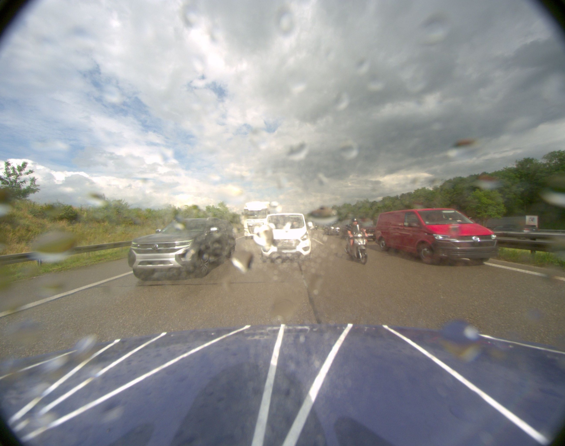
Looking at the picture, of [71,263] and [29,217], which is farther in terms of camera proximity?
[29,217]

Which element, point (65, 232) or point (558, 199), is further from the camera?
point (558, 199)

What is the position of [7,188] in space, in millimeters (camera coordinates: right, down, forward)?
(-20248, -2704, 14540)

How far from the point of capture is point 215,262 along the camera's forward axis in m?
6.84

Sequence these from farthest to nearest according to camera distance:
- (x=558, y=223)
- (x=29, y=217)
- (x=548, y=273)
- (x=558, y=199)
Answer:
(x=558, y=199)
(x=558, y=223)
(x=29, y=217)
(x=548, y=273)

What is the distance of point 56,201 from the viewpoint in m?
15.0

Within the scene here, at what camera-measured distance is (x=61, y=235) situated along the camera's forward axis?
45.0 ft

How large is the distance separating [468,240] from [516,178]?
8988cm

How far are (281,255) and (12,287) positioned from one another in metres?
8.26

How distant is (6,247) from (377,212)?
84.5 meters

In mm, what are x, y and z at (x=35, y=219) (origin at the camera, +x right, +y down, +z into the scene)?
(-16961, -392, 13560)

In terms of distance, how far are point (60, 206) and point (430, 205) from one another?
233 ft

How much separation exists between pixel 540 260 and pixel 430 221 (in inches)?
116

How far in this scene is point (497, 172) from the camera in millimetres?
62770

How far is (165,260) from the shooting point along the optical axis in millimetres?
5027

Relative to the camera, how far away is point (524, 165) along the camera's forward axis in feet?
220

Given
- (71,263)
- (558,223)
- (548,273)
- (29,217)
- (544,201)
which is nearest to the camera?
(548,273)

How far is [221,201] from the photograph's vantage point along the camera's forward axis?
6401 cm

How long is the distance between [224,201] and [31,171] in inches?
1894

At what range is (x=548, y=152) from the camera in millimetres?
59878

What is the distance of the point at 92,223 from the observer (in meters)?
17.6

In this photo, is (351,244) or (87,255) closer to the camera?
(351,244)

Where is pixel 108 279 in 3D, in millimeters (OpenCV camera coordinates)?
(-5616, 1743, 6379)
